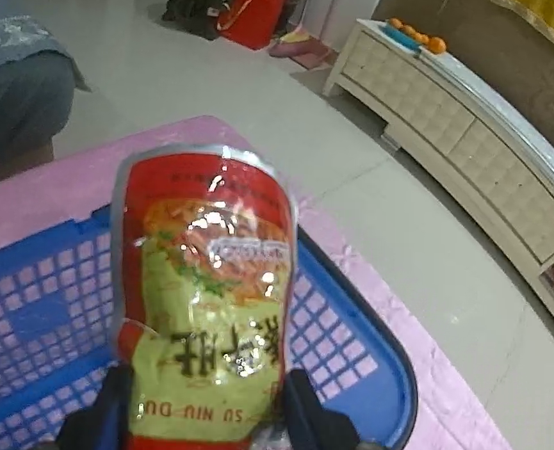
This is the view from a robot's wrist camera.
The distance from the camera to the red-and-yellow snack packet at column 204, row 347 is 0.099 m.
Point column 488, row 153 appears at a camera distance of 1.265 m.
In camera coordinates, point column 367, row 199 has a depth of 1.264 m.
From point column 172, row 38 to point column 237, row 191 it is 1.742 m.
The z-distance from the camera to point column 351, row 399 is 0.205 m.
Looking through the camera, point column 237, row 191 is about 0.134 m away.
